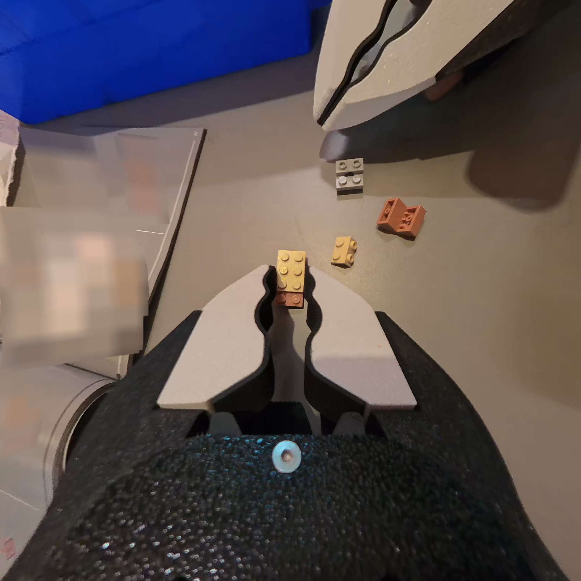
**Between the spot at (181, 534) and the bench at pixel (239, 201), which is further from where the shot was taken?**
the bench at pixel (239, 201)

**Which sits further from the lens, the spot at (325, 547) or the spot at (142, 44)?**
the spot at (142, 44)

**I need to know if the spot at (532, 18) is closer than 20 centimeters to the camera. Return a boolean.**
true

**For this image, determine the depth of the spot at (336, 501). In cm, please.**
4.3 centimeters

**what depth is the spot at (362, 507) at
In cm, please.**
4.2 centimeters

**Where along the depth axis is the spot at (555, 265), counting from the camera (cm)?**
12.2 centimeters

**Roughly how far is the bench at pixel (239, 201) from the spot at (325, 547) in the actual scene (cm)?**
16.9 centimeters

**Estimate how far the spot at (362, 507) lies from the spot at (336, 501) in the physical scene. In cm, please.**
0.4 centimeters

